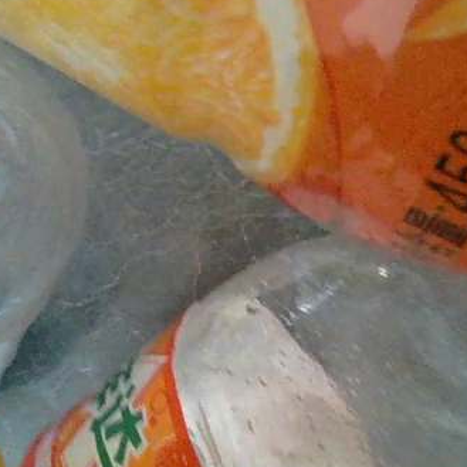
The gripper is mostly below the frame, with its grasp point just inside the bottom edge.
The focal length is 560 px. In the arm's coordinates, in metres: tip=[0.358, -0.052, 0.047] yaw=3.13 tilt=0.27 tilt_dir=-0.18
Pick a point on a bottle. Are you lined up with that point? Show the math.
Bottle: at (321, 422)
Where the gripper would land: (278, 459)
Error right in the image ~ 0.009 m
Error up in the image ~ 0.017 m
Image right, in the arm's axes = (cos(yaw), sin(yaw)) = (cos(3.13), sin(3.13)) = (-1.000, 0.012)
Image up, in the arm's axes = (-sin(yaw), cos(yaw)) = (-0.012, -1.000)
Move = error right * image right + error up * image up = 0.009 * (-1.000, 0.012) + 0.017 * (-0.012, -1.000) = (-0.009, -0.017) m
Goal = tip + move = (0.358, -0.052) + (-0.009, -0.017) = (0.349, -0.069) m
Length of the move = sqrt((-0.009)**2 + (-0.017)**2) = 0.019 m
Lined up (within 0.02 m)? 0.019 < 0.02, so yes
